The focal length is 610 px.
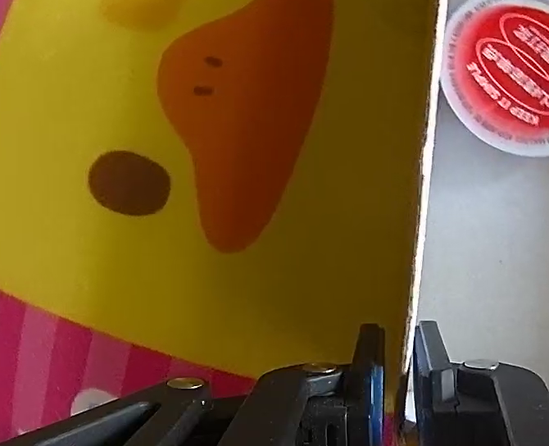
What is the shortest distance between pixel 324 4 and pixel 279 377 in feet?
0.500

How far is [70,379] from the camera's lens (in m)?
0.210

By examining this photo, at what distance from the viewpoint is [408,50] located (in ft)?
0.669

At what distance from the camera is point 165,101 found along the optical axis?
213 millimetres

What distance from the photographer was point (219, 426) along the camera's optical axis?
9.0cm

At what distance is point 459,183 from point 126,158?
116 millimetres

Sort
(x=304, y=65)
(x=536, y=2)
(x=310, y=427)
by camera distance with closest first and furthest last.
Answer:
(x=310, y=427), (x=536, y=2), (x=304, y=65)

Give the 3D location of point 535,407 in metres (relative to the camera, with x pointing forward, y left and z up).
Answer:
(0.081, -0.037, -0.028)

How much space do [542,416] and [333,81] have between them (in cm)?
15.0

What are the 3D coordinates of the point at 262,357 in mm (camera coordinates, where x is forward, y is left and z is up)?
(199, 5, -44)

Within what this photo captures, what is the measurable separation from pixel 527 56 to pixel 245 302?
12.2 centimetres

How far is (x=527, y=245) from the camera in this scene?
0.622ft

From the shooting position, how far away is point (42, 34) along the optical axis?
0.229 m

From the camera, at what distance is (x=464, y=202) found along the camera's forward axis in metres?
0.195

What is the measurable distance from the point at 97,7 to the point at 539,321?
0.199 metres

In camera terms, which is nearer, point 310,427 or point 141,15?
point 310,427

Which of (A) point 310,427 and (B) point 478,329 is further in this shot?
(B) point 478,329

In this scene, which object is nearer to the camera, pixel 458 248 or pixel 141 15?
pixel 458 248

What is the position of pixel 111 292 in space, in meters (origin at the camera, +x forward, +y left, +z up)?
(0.209, 0.058, -0.024)

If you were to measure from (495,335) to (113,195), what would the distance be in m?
0.139

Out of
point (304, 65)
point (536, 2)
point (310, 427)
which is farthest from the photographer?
point (304, 65)

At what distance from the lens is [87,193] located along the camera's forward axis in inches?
8.44

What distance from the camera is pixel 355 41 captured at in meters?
0.207
